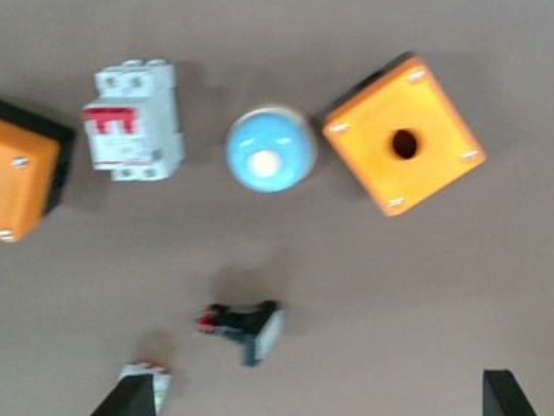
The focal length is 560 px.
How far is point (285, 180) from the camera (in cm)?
39.8
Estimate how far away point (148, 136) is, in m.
0.358
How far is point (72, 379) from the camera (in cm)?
51.4
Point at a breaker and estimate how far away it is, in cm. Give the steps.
Position in the image: (130, 123)
Opposite edges: (125, 62), (139, 180)
Size in pixels = sqrt((139 - 125)^2 + (180 - 62)^2) = 119 px
Real size ≈ 8.1 cm
Distance from the camera = focal length * real size / size in pixels = 560 * 8.1 / 119 = 38.1 cm
